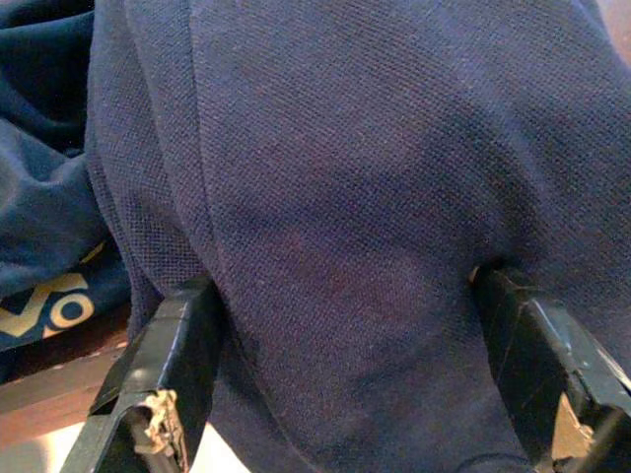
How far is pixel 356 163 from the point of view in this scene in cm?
8.4

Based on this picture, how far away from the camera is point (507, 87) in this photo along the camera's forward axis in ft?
0.297

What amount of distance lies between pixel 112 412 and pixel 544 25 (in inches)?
4.34

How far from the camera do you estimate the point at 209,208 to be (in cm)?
8.7

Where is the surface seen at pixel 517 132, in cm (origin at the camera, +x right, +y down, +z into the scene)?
(4.3, -2.1, 8.6)

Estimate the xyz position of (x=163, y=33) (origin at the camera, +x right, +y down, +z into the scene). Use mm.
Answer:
(-34, -44, 89)

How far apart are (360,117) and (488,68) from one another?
0.098ft

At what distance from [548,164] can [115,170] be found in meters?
0.103

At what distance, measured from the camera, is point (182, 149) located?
0.285 ft

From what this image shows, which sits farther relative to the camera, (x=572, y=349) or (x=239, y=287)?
(x=239, y=287)

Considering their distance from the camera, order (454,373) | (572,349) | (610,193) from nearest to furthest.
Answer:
1. (572,349)
2. (610,193)
3. (454,373)

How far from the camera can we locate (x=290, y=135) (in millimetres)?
85

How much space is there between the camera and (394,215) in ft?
0.287

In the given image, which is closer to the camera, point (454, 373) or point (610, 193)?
point (610, 193)

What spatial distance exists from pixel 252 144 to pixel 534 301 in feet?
0.217

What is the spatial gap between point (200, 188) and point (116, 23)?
0.165 ft

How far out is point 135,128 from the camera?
99 mm

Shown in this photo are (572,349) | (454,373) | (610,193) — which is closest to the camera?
(572,349)

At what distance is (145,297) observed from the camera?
113 millimetres

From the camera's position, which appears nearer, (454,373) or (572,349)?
(572,349)

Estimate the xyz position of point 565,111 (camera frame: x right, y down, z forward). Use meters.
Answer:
(0.057, -0.027, 0.091)

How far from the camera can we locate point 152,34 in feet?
0.296

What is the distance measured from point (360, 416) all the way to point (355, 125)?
0.246ft
